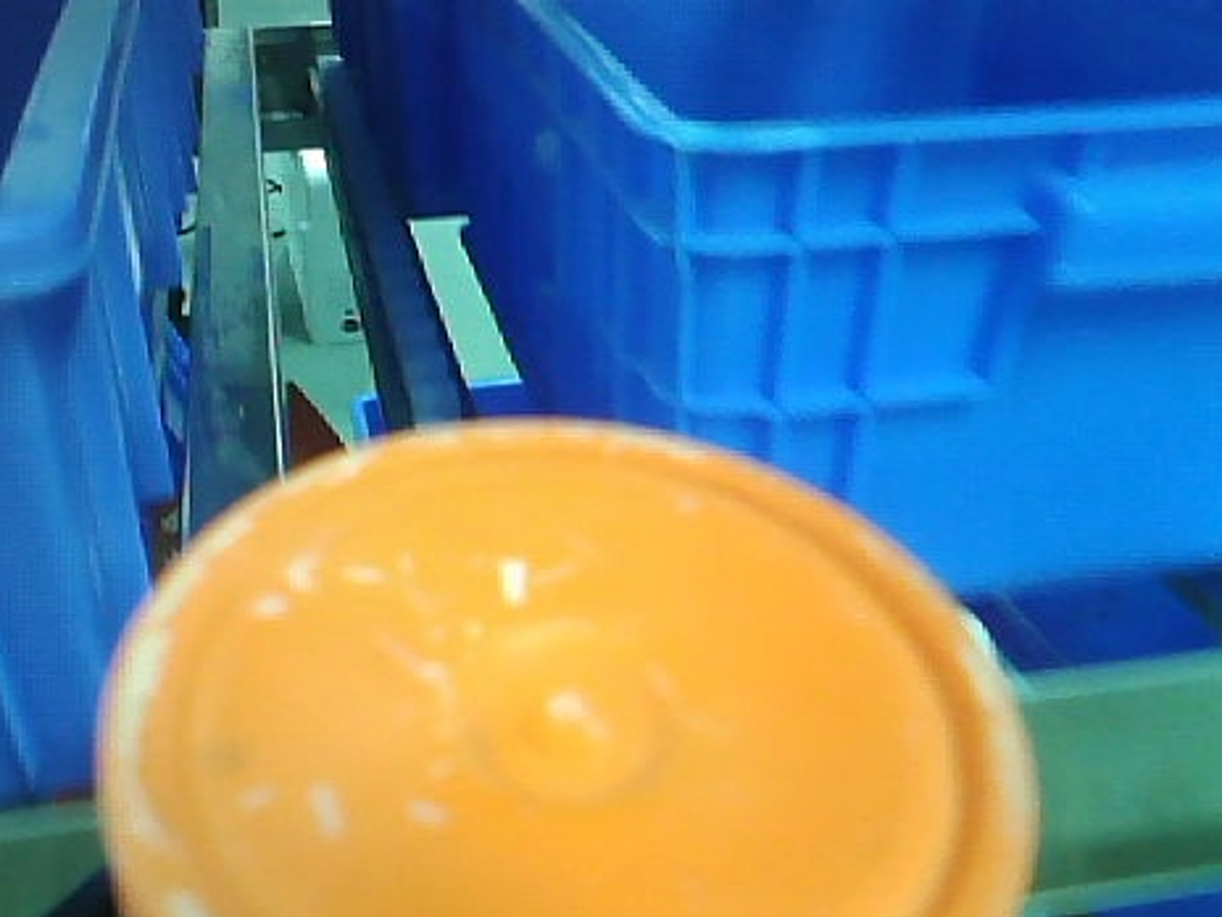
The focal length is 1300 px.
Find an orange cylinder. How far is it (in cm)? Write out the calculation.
Position in the image: (559, 765)
Edges: (106, 843), (1036, 843)
Size in the image = 1036 - 106 = 930 px
Actual size ≈ 5.4 cm
Depth = focal length × actual size / size in the image = 1300 × 5.4 / 930 = 7.5 cm
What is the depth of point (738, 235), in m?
0.355
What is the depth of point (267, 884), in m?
0.073
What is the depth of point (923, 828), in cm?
7.6
